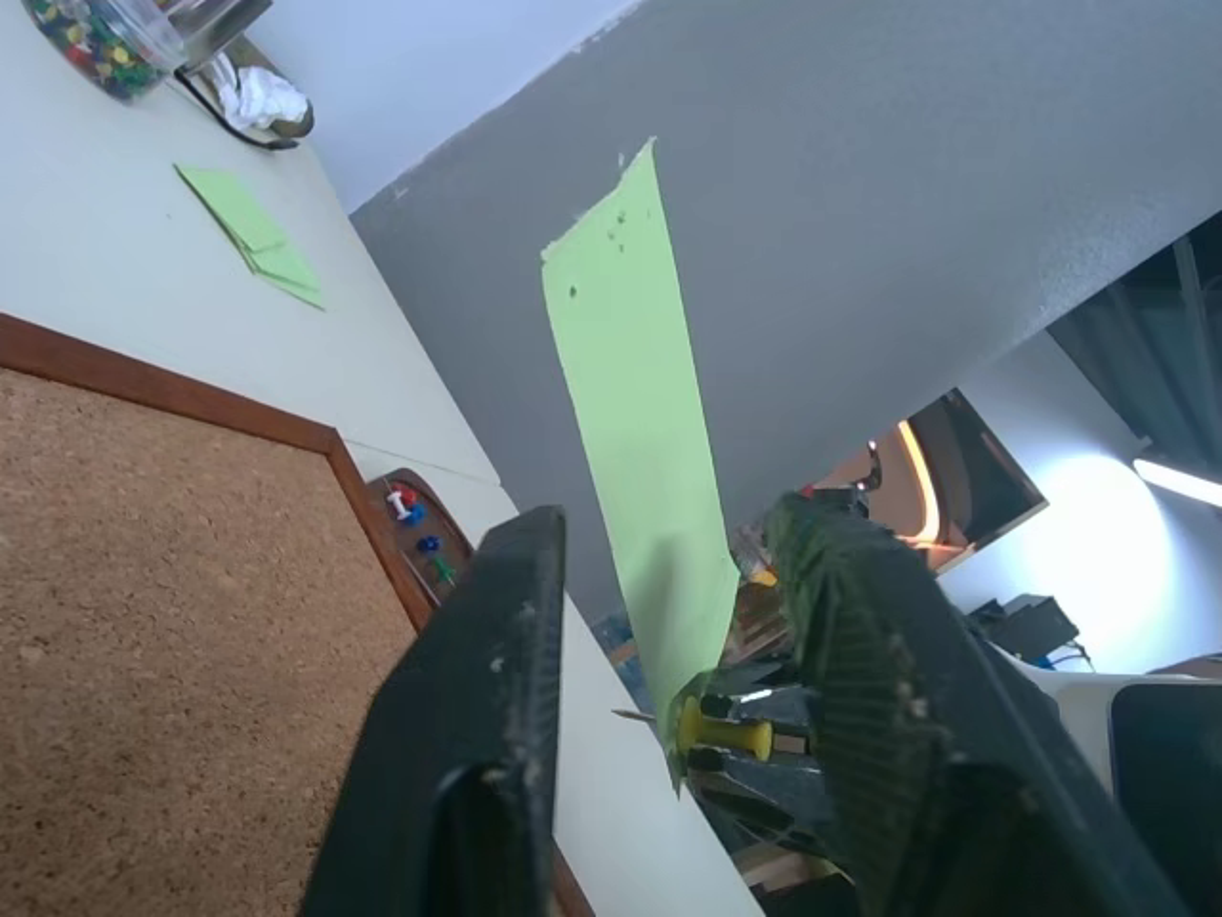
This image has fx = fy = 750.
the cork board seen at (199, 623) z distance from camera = 197 millimeters
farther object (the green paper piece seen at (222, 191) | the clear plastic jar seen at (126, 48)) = the green paper piece
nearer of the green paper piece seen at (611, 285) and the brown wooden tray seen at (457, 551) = the green paper piece
